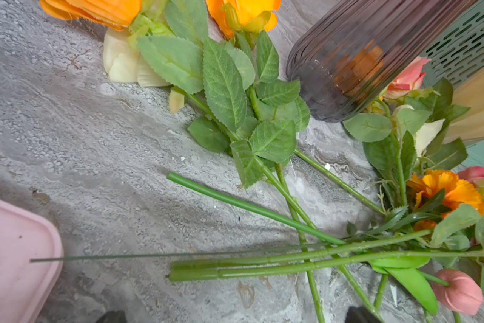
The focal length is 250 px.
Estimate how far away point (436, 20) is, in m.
0.202
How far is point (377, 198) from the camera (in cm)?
29.0
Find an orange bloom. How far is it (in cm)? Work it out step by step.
Location: (462, 192)
Opposite edges: (444, 204), (448, 170)
Apparent size = √((448 − 444)² + (204 − 170)²) = 34 px
Actual size ≈ 3.3 cm
Depth = focal length × actual size ÷ apparent size = 250 × 3.3 ÷ 34 = 24.3 cm
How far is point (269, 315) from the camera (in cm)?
17.6
